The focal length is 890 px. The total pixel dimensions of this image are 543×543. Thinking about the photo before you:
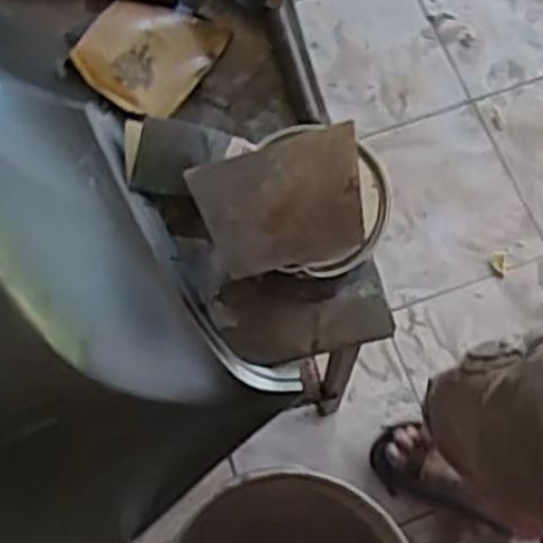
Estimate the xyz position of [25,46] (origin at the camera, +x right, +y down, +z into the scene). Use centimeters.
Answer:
(-23.1, -21.1, 81.6)

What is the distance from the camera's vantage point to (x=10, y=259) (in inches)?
26.91

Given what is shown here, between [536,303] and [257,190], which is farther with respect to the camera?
[536,303]

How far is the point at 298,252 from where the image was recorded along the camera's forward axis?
707 millimetres

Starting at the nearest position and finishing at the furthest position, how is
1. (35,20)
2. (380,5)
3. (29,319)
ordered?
(29,319), (35,20), (380,5)

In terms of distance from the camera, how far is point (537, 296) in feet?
4.57

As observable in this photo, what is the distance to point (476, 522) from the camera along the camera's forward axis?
1.28 metres

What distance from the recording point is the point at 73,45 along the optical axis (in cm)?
79.3

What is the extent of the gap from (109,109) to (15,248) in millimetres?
163

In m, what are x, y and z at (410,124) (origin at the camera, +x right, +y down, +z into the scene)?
(0.232, -0.246, 1.472)

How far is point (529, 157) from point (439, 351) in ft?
1.20

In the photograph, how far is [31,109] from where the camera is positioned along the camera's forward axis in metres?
0.75

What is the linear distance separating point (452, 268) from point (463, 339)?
113 millimetres

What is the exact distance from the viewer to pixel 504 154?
4.807 ft

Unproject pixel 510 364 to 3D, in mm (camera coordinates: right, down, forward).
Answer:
(204, 78, 767)

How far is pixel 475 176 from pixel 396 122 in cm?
15.9

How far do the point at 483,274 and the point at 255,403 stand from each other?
2.376 feet

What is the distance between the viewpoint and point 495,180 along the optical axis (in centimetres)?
145.3

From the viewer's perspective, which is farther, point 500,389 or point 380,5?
point 380,5

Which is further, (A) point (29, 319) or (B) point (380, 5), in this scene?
(B) point (380, 5)

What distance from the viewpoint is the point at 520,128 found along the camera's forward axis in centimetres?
147.7

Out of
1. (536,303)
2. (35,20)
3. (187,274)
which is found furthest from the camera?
(536,303)

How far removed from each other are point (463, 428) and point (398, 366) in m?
0.52
